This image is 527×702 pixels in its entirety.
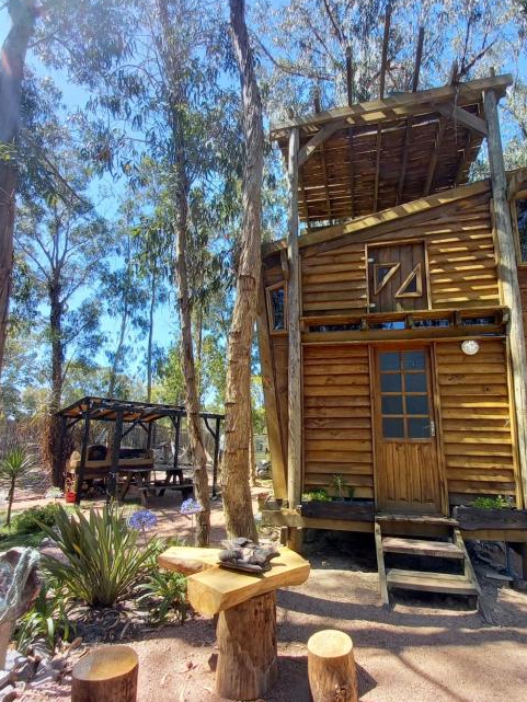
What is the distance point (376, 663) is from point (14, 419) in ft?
68.8

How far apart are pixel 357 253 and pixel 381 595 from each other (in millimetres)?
4869

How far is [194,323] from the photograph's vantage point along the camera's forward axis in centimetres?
1888

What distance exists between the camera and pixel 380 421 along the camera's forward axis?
5956 mm

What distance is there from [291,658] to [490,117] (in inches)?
297

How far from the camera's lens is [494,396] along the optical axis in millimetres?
5573

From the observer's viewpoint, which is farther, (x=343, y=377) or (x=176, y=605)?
(x=343, y=377)

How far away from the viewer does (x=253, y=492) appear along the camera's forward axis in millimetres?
12495

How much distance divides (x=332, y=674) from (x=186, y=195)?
687cm

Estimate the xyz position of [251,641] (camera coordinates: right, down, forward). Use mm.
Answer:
(-81, 1959, 2592)

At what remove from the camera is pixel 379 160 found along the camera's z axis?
25.7 feet

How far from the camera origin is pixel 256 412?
2089cm

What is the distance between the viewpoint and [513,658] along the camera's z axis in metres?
3.14

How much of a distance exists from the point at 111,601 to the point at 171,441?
21004 millimetres

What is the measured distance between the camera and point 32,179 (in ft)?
19.5

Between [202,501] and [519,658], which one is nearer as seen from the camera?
[519,658]

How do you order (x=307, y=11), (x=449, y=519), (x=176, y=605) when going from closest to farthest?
1. (x=176, y=605)
2. (x=449, y=519)
3. (x=307, y=11)

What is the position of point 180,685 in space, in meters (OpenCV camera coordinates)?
(-0.59, 2.36, 2.70)

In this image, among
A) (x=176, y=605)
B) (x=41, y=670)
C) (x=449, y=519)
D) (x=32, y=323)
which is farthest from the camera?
(x=32, y=323)

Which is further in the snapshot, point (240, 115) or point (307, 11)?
point (307, 11)

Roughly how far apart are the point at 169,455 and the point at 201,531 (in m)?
17.1

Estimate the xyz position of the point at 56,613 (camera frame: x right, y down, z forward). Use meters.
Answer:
(-1.82, 2.32, 3.44)

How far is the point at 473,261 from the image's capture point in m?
6.09
